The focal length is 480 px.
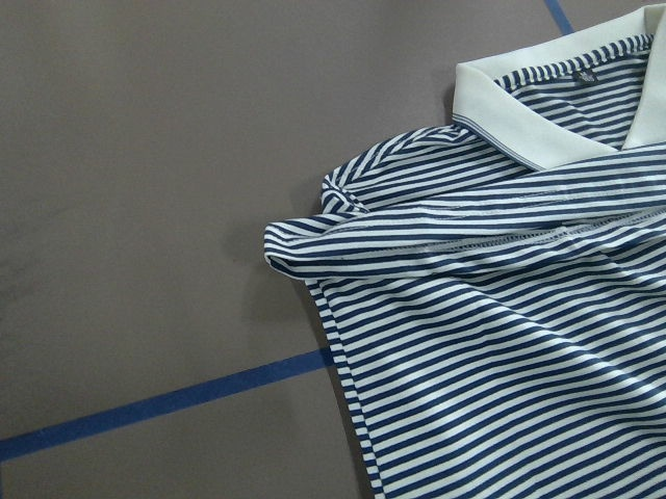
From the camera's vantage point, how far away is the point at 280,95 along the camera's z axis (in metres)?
0.309

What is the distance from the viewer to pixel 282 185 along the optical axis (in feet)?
0.950

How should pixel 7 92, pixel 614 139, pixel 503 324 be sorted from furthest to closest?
pixel 614 139, pixel 7 92, pixel 503 324

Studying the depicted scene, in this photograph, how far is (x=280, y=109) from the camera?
1.003ft

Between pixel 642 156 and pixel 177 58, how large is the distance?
0.297 m

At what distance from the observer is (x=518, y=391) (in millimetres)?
256

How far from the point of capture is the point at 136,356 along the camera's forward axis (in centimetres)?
25.2

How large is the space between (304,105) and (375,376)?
0.568ft

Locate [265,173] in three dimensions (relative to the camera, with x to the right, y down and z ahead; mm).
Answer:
(-41, -48, 291)

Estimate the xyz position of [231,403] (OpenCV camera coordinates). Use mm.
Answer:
(-52, 78, 248)

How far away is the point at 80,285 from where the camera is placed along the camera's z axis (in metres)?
0.261

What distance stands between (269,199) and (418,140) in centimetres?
9.7

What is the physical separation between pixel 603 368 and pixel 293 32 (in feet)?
0.914

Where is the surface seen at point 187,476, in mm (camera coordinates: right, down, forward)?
(-71, 109, 236)

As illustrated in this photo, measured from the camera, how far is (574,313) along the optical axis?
27.0cm

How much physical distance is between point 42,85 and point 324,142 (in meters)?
0.178

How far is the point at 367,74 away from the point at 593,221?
0.168 meters

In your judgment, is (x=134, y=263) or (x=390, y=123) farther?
(x=390, y=123)

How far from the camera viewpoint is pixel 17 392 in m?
0.242

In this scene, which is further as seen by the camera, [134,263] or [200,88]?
[200,88]

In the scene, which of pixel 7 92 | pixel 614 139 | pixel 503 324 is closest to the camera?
pixel 503 324

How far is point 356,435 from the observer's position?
0.248 m
